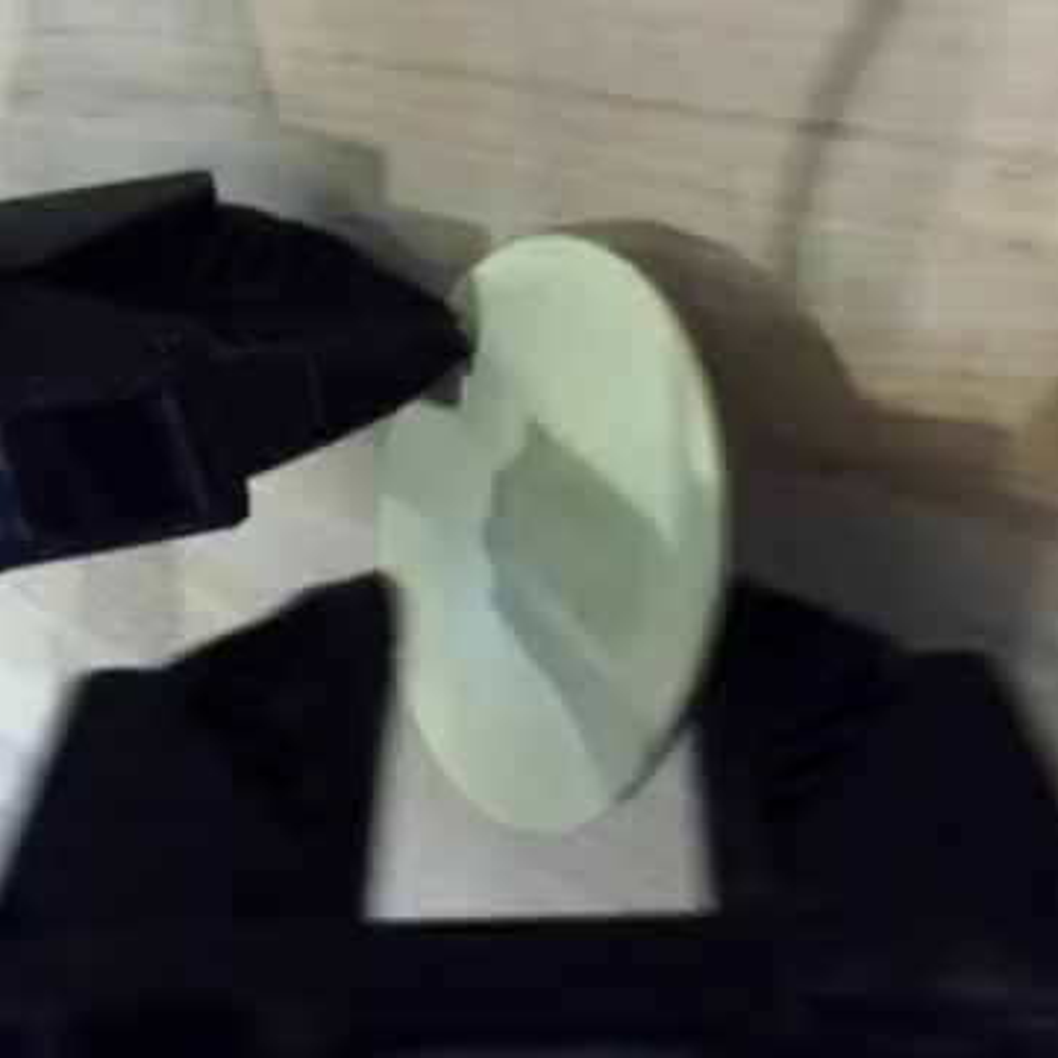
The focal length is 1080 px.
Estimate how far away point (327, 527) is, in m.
0.295
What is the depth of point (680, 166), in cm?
19.2
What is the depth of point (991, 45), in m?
0.158
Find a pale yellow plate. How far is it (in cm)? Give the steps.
Position in the image: (551, 518)
Edge pixels: (552, 236), (552, 827)
Span in pixels = 827 − 236 = 591 px
Physical span ≈ 11.0 cm
Depth = focal length × physical span / span in pixels = 1080 × 11.0 / 591 = 20.1 cm
